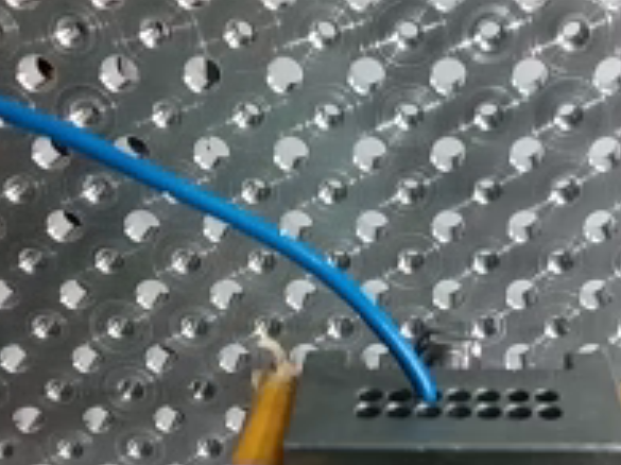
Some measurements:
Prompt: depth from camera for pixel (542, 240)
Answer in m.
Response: around 0.246 metres

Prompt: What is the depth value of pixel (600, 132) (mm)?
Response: around 232 millimetres

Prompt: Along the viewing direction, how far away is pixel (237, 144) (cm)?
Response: around 24.1 centimetres

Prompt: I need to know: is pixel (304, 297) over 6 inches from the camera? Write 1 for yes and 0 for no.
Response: 1

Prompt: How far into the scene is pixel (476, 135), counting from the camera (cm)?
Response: around 23.4 centimetres

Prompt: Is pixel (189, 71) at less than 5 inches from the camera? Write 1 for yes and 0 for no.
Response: 0

